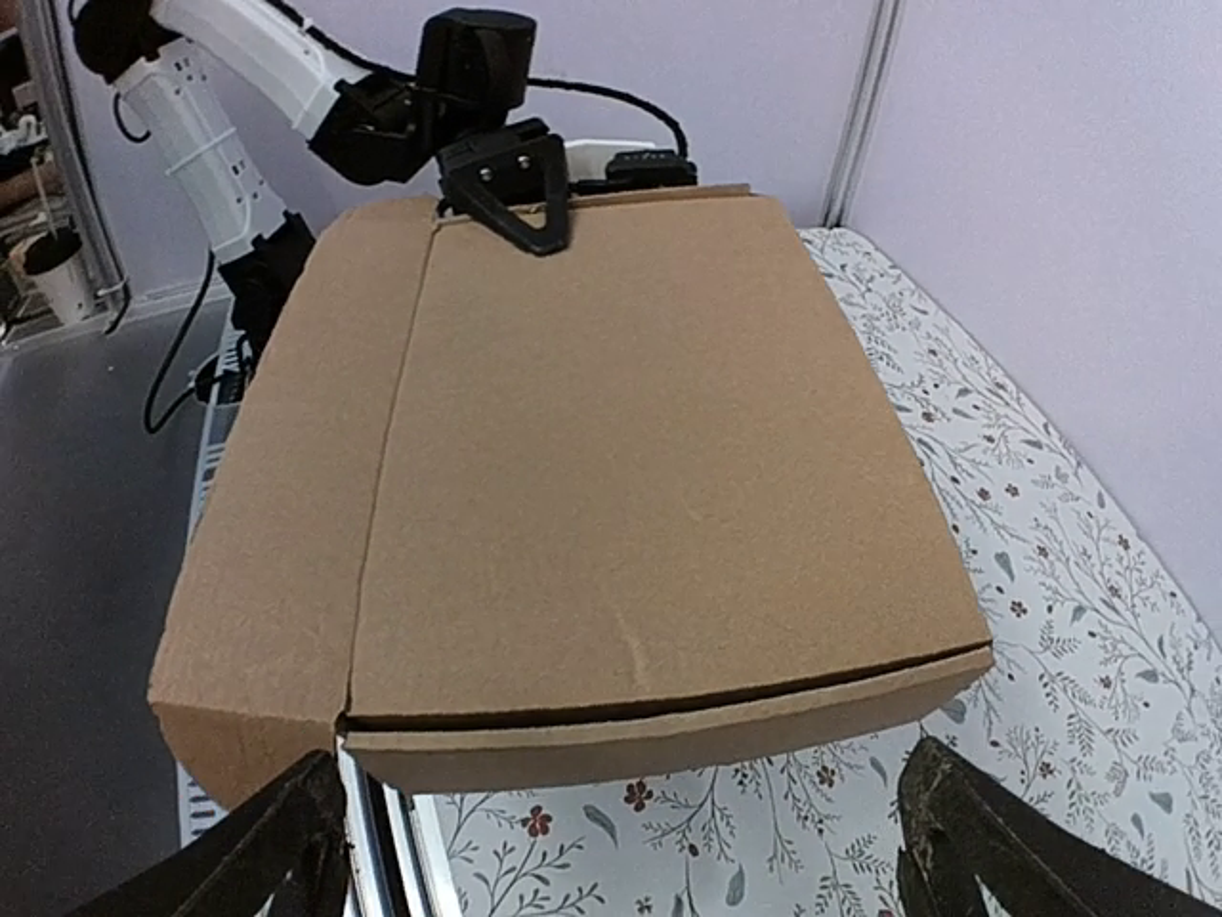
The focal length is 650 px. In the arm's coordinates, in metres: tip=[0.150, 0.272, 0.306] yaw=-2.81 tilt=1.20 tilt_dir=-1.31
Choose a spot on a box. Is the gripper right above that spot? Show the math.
Box: pixel (583, 514)
Spot straight below the gripper: (543, 909)
Error right in the image ~ -0.002 m
Error up in the image ~ 0.095 m
Image right, in the arm's axes = (cos(yaw), sin(yaw)) = (cos(-2.81), sin(-2.81)) = (-0.946, -0.326)
Image up, in the arm's axes = (-sin(yaw), cos(yaw)) = (0.326, -0.946)
Move = error right * image right + error up * image up = -0.002 * (-0.946, -0.326) + 0.095 * (0.326, -0.946) = (0.033, -0.089) m
New position = tip + move = (0.150, 0.272) + (0.033, -0.089) = (0.183, 0.183) m
Distance to move = sqrt(0.033**2 + (-0.089)**2) = 0.095 m
Lined up (within 0.02 m)? 0.095 >= 0.02, so no
